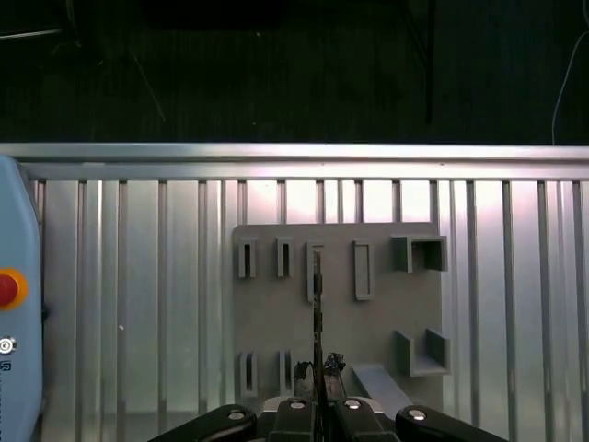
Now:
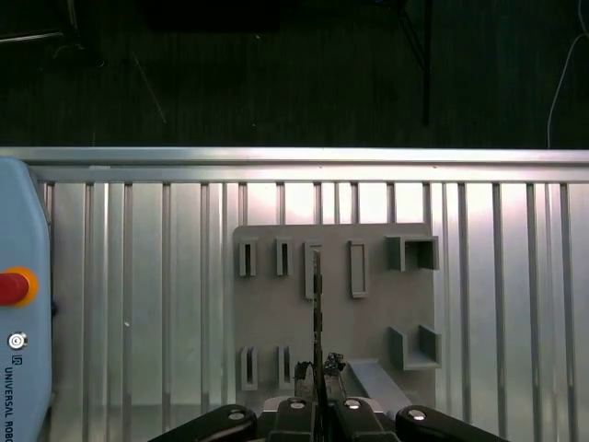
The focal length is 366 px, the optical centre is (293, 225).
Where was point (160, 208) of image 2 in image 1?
[156, 207]
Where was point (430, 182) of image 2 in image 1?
[437, 180]
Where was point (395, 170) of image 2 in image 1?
[400, 168]
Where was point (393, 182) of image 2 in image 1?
[399, 180]
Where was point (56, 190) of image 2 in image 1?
[48, 187]
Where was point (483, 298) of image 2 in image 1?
[493, 301]
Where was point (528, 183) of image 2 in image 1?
[539, 181]
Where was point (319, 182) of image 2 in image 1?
[322, 180]
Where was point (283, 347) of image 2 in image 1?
[284, 351]
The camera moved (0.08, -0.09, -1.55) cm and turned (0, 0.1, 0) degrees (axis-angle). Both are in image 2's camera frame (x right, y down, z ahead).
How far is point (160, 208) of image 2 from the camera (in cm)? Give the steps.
Match in image 1: (156, 207)
Lens distortion: small
With the camera's turn undone = (156, 207) rotated by (0, -0.1, 0) degrees = (155, 207)
Parallax in x = 155 − 160 = -5 px, too small to triangulate
Depth by eye ≈ 37.8 cm
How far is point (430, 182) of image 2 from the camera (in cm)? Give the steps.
Match in image 1: (437, 180)
Lens distortion: small
With the camera's turn undone = (437, 180) rotated by (0, -0.1, 0) degrees = (436, 180)
Parallax in x = 436 − 430 = 6 px, too small to triangulate
Depth by eye ≈ 39.6 cm
